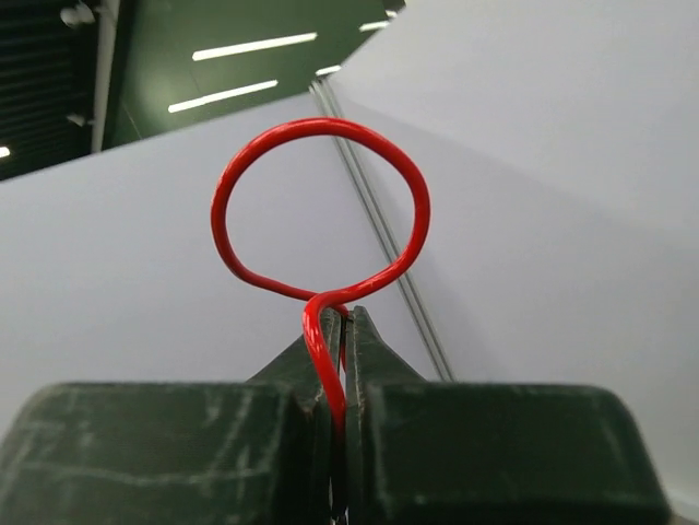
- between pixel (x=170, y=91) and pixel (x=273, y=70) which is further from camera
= pixel (x=170, y=91)
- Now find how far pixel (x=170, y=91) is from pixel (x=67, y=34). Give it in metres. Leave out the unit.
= 0.71
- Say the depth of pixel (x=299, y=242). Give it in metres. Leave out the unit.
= 0.90
